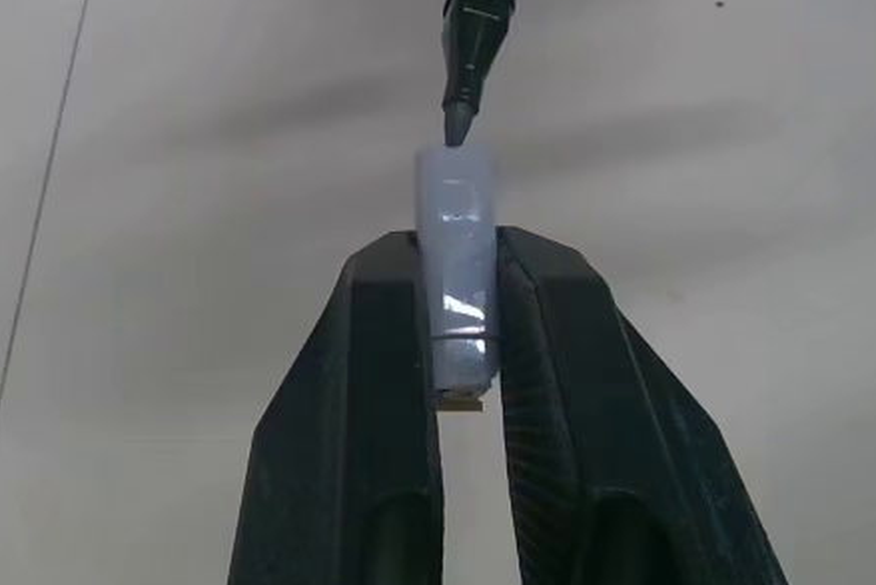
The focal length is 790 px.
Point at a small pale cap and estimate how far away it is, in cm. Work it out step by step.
Position in the image: (457, 236)
Opposite edges: (449, 146), (469, 393)
Span in the image = √((469 − 449)² + (393 − 146)²) = 248 px
True span ≈ 3.1 cm
Depth = focal length × true span ÷ span in the image = 790 × 3.1 ÷ 248 = 9.9 cm
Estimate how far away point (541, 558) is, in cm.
6.9
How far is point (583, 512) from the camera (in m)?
0.061
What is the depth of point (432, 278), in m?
0.093
